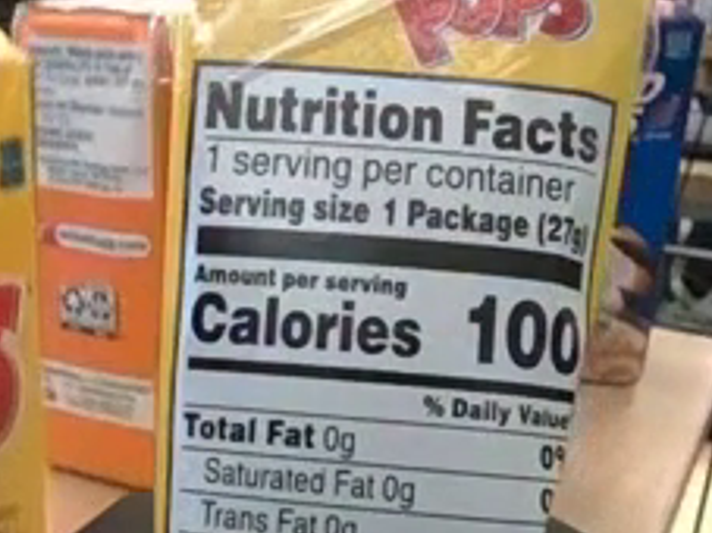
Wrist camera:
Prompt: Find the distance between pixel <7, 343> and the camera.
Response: ~5.7 in

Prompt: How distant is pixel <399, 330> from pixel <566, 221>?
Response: ~0.6 in

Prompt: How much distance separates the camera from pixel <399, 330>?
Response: ~3.2 in

